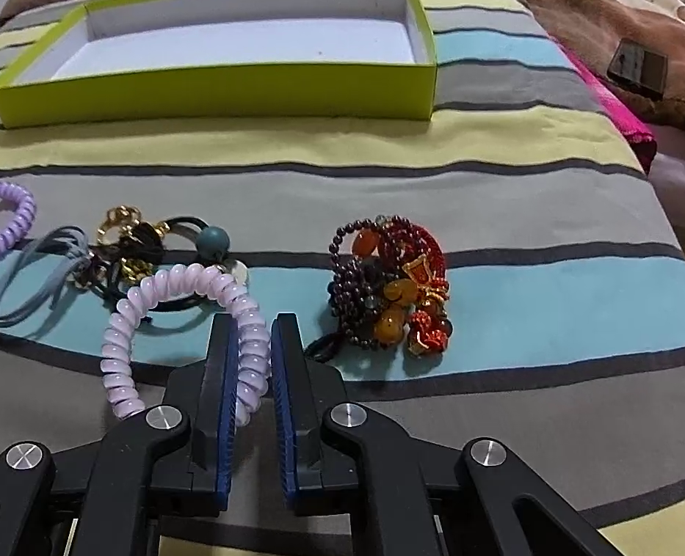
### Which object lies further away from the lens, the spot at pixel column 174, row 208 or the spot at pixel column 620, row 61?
The spot at pixel column 620, row 61.

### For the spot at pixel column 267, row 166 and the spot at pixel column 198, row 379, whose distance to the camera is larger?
The spot at pixel column 267, row 166.

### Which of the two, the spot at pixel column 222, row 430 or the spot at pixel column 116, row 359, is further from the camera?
The spot at pixel column 116, row 359.

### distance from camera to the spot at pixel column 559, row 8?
499 mm.

